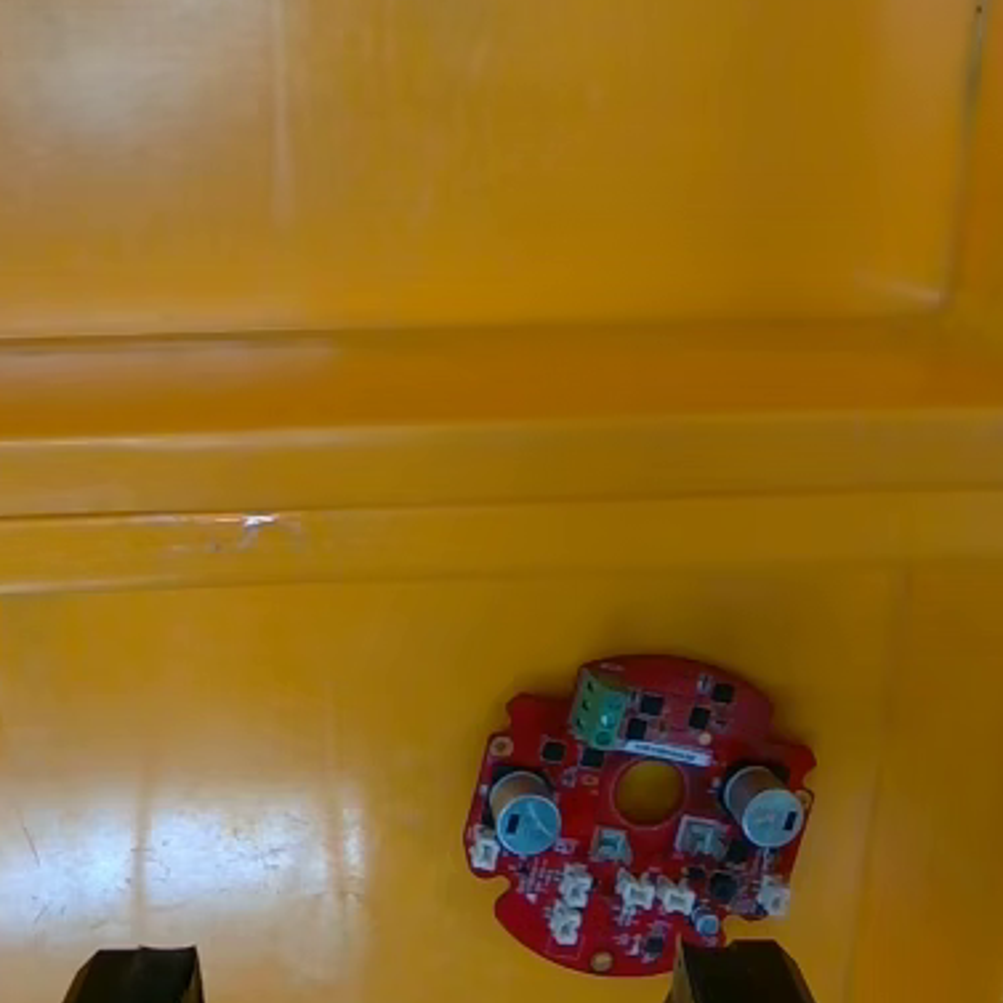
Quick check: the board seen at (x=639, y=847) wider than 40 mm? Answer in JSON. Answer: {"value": true}
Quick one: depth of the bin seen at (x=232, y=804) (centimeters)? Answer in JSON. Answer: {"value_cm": 28.1}
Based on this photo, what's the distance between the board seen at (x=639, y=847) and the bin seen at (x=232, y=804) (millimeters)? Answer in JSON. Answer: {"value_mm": 110}
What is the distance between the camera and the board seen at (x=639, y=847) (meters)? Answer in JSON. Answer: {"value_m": 0.278}
